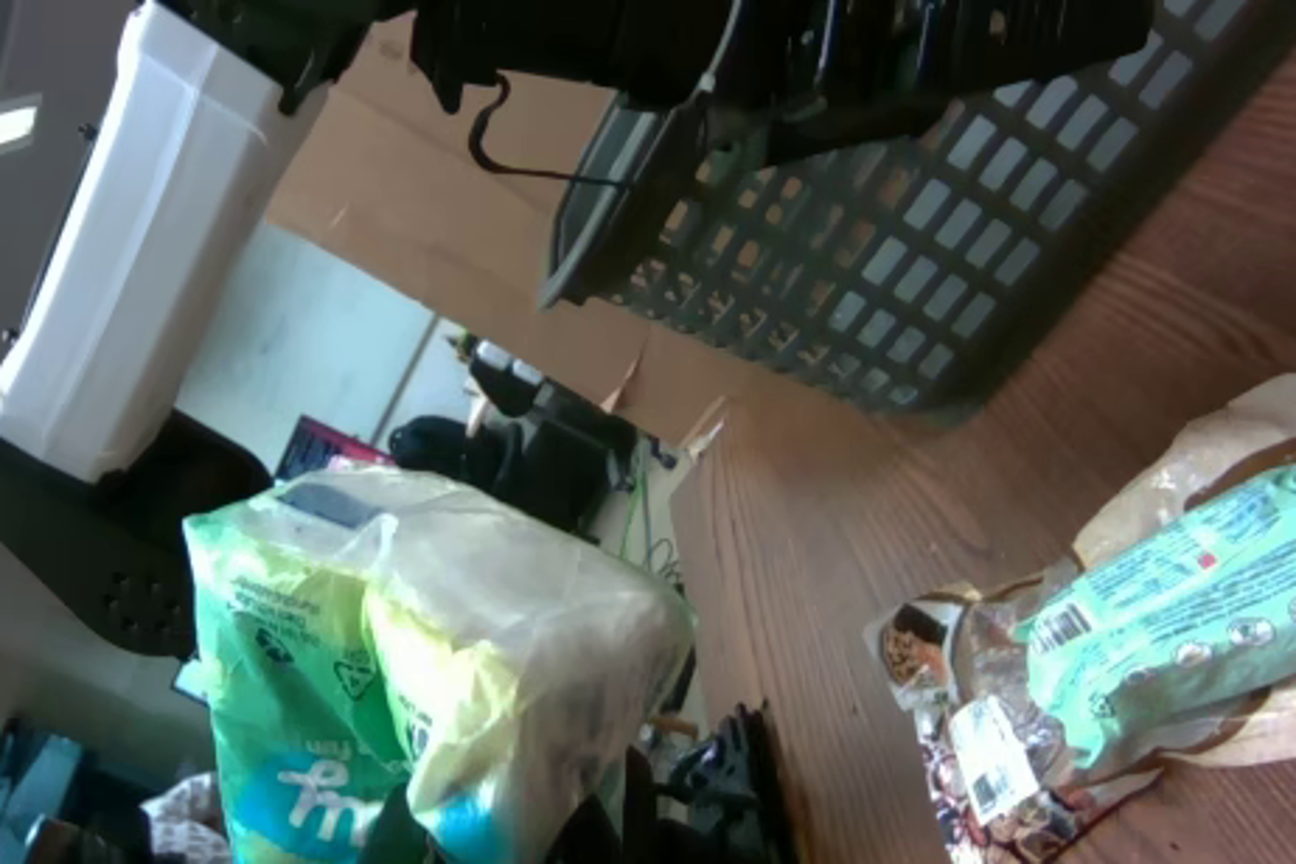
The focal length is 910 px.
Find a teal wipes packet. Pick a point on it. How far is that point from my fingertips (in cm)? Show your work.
Where the fingertips would meet: at (525, 834), depth: about 9.5 cm
Teal wipes packet: at (1260, 590), depth: about 31.2 cm
Ahead = object depth - fingertip depth = 31.2 - 9.5 = 21.7 cm
Right of the fingertips: about 25.5 cm
Down from the fingertips: about -0.4 cm
Total distance = sqrt(ahead^2 + right^2 + down^2) = sqrt(21.7^2 + 25.5^2 + (-0.4)^2) = 33.5 cm
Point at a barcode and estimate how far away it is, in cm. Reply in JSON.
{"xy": [1061, 626], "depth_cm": 36.5}
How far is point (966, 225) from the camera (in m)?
0.50
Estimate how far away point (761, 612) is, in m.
0.71
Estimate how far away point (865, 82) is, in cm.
27.0
